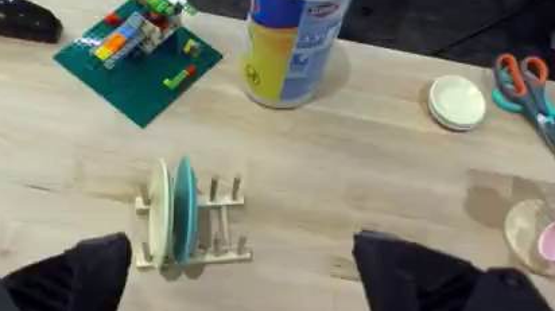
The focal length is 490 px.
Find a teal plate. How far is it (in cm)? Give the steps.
Position in the image: (186, 181)
Edges: (185, 156), (185, 263)
Span in the image = 263 − 156 = 107 px
Physical span ≈ 10.8 cm
Distance from the camera = focal length × physical span ÷ span in the image = 490 × 10.8 ÷ 107 = 49.5 cm
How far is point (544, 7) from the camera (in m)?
2.084
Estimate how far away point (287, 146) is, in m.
0.634
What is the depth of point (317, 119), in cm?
65.7
